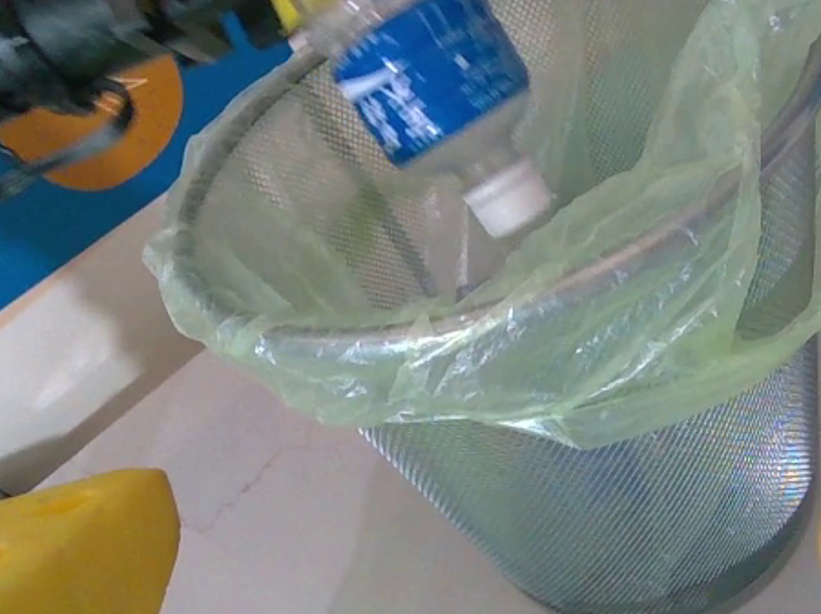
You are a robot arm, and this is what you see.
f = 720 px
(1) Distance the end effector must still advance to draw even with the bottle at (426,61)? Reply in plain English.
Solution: The forward offset of the bottle at (426,61) from the gripper's fingertips along the approach axis is 17.8 centimeters.
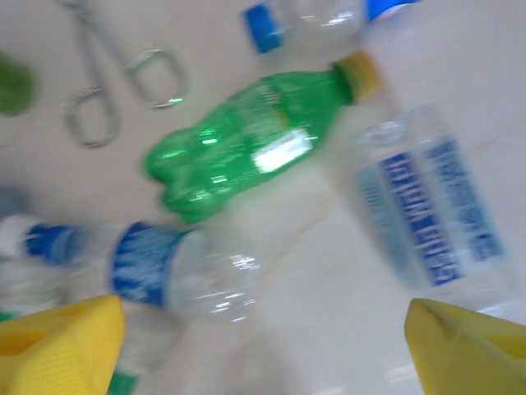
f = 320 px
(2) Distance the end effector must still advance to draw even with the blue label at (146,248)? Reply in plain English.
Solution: The forward offset of the blue label at (146,248) from the gripper's fingertips along the approach axis is 9.8 centimeters.
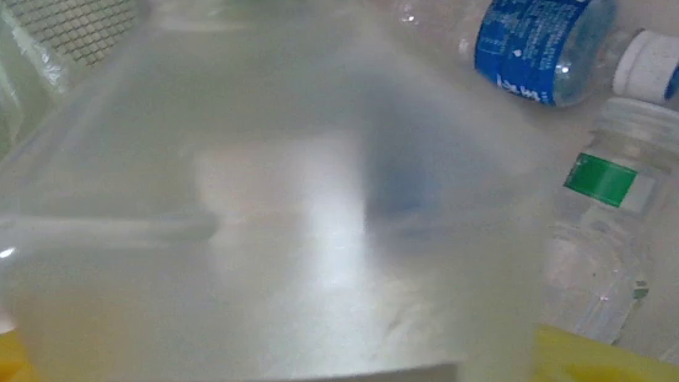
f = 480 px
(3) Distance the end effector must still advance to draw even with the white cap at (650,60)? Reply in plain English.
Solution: The forward offset of the white cap at (650,60) from the gripper's fingertips along the approach axis is 14.8 centimeters.
